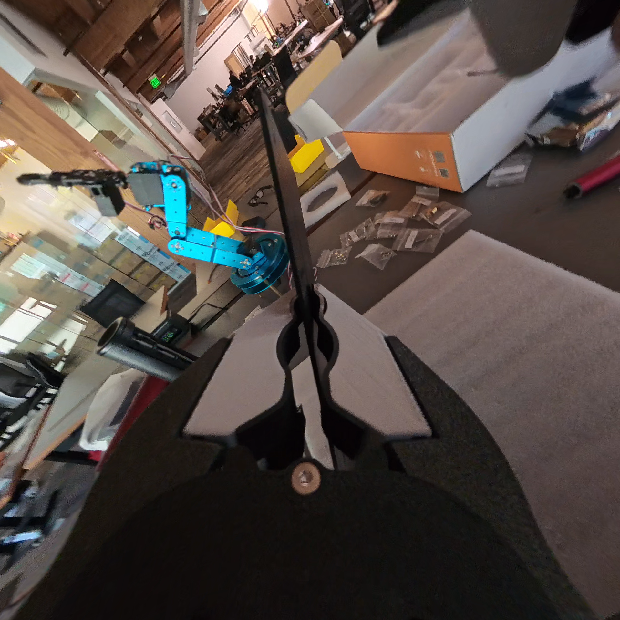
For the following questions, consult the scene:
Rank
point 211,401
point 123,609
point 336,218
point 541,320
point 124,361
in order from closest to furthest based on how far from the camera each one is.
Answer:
point 123,609
point 211,401
point 541,320
point 124,361
point 336,218

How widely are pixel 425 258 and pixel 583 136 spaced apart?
207 mm

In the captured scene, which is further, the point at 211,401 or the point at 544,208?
the point at 544,208

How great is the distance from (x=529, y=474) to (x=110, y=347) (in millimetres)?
450

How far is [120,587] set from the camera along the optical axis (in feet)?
0.128

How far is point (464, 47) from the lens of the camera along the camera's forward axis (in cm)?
46.5

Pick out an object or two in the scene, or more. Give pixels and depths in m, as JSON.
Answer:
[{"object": "desk", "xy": [523, 214], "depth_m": 0.303}, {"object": "thin black plate", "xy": [285, 201], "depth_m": 0.100}, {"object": "open orange-and-white box", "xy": [436, 134], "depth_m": 0.328}]

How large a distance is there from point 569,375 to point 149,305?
2.263m

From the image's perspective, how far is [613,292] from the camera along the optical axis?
0.217 meters

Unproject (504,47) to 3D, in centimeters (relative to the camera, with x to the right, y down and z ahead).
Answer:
(9.0, -12.1, 12.0)

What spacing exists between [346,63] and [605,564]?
3.268ft

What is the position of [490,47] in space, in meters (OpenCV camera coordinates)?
(0.085, -0.124, 0.123)

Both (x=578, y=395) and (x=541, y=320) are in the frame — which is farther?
(x=541, y=320)

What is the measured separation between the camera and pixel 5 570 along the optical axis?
2.225 metres

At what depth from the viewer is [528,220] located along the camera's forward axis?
296 mm

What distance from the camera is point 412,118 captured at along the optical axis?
0.428m

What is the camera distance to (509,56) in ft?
0.397

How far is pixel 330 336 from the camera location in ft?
0.321
